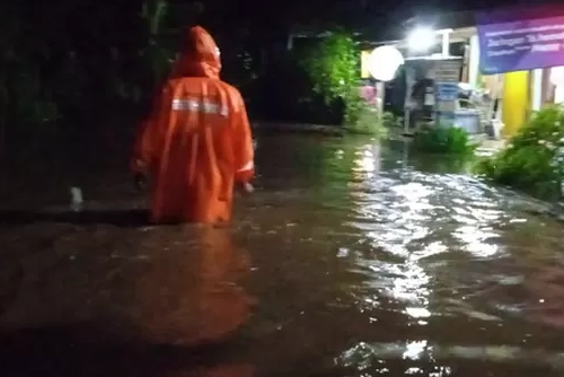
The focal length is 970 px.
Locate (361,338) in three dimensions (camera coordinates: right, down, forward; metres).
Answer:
(0.49, 0.92, 6.01)

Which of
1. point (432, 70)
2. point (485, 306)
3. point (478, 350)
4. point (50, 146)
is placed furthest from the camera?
point (432, 70)

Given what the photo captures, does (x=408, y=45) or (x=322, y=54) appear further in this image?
(x=322, y=54)

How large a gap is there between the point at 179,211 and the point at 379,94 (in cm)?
1706

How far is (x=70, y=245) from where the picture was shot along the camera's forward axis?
8.62m

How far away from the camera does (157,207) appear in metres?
9.47

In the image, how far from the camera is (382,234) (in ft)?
31.1

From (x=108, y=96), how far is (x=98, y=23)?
2.17 metres

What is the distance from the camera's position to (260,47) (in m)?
32.2

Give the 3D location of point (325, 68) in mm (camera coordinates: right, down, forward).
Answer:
(1196, -3309, 26613)

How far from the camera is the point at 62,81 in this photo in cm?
2604

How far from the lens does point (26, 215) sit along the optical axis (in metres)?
10.1

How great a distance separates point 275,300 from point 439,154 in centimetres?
1128

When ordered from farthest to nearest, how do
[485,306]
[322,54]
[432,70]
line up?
[322,54] > [432,70] > [485,306]

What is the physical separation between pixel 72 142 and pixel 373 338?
45.5 feet

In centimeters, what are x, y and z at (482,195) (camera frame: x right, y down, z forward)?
(249, 9, 1216)

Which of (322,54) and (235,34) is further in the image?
(235,34)

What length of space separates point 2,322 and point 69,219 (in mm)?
3774

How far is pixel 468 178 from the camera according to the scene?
13861 mm

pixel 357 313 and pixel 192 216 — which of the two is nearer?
pixel 357 313

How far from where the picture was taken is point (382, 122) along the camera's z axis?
79.1ft

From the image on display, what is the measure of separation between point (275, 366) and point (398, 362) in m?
0.71

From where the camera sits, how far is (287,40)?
3085 centimetres
